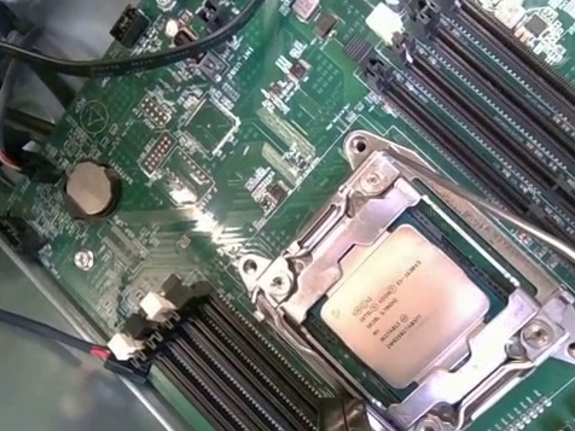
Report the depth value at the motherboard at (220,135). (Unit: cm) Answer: Roughly 16.9 cm
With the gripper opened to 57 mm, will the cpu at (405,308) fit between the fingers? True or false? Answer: True
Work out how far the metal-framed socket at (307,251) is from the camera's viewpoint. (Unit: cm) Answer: Roughly 15.9 cm
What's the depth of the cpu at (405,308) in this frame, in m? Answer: Roughly 0.150 m
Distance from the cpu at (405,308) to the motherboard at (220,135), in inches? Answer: Roughly 3.5 in
